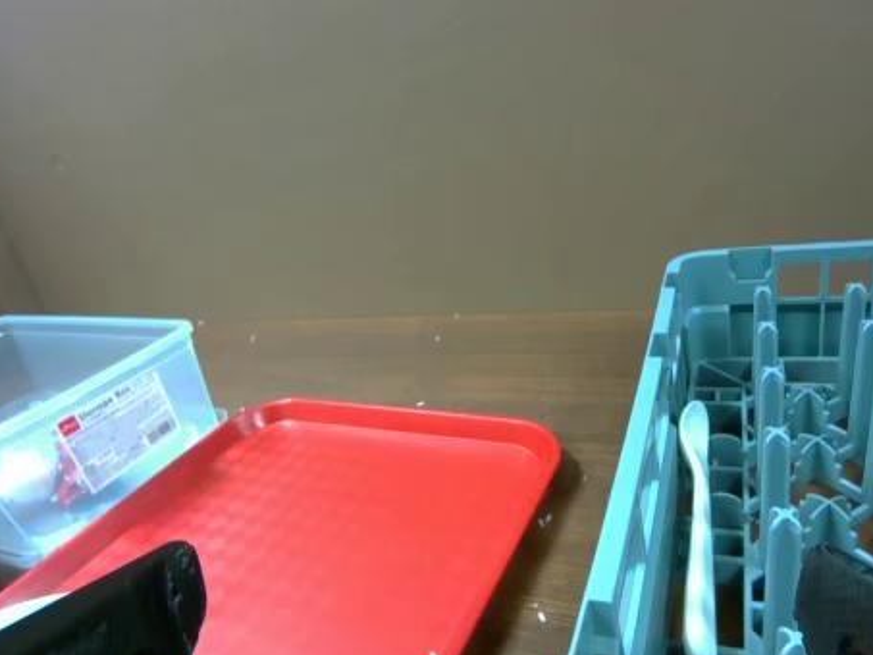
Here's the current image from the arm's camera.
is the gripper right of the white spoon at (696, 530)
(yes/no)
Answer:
No.
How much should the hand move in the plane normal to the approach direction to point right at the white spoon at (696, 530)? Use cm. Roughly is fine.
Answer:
The gripper should go 9cm to the right and 13cm down.
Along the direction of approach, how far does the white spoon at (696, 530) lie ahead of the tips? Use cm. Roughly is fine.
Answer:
Around 16cm to go.
